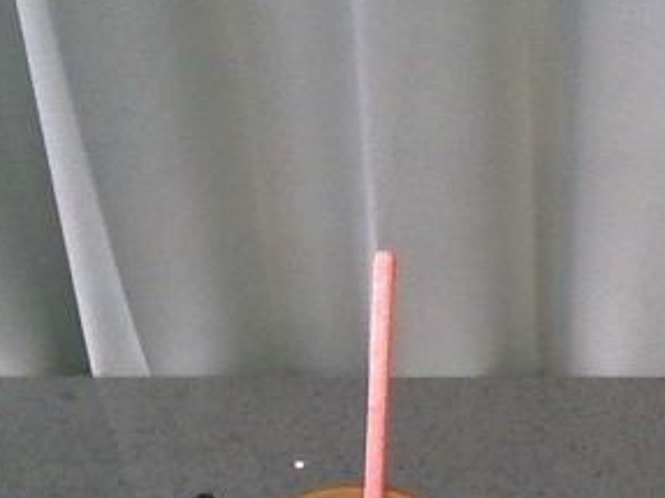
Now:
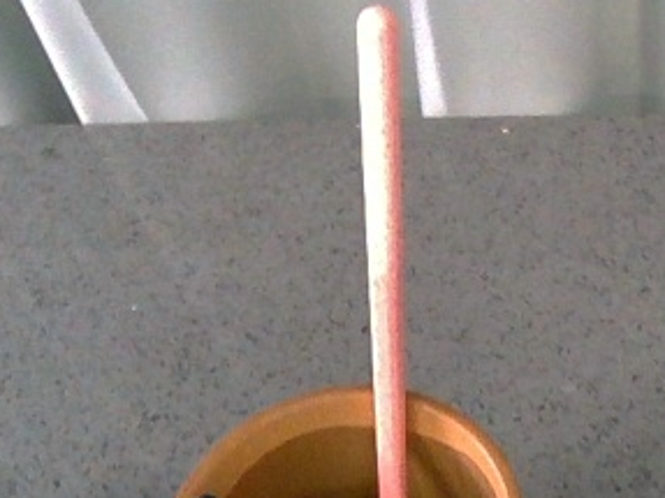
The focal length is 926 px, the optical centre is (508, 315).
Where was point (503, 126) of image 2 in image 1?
[434, 383]
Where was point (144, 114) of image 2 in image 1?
[148, 370]
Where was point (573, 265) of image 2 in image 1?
[487, 477]
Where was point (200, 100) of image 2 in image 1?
[195, 360]
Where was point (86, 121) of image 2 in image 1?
[98, 374]
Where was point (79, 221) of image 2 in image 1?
[91, 445]
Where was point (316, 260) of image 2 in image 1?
[286, 473]
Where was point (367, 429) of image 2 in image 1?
out of view
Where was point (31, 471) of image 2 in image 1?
out of view
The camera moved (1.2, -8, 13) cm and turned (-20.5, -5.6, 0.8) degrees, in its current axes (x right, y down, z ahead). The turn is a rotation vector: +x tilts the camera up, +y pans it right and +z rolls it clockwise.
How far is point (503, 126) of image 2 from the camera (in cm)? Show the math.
Match in image 1: (434, 383)
Lens distortion: small
With the camera's turn undone = (434, 383) rotated by (20.5, 5.6, -0.8) degrees = (523, 45)
Disparity in y = 45 - 126 = -81 px
Pixels from centre = 45 - 315 = -270 px
Depth = (focal length · move down - pixels from centre · move ahead) / disparity = (926 · (-8) - (-270) · 13) / (-81) = (-7408 - (-3510)) / (-81) = -3898 / (-81) = 48.1 cm
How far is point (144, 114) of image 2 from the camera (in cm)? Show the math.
Match in image 1: (148, 370)
Lens distortion: small
With the camera's turn undone = (148, 370) rotated by (20.5, 5.6, -0.8) degrees = (235, 38)
Disparity in x = 235 - 144 = 91 px
Pixels from centre = 235 - 508 = -273 px
Depth = (focal length · move right - pixels from centre · move ahead) / disparity = (926 · 1.2 - (-273) · 13) / 91 = (1111.2 - (-3549)) / 91 = 4660.2 / 91 = 51.2 cm
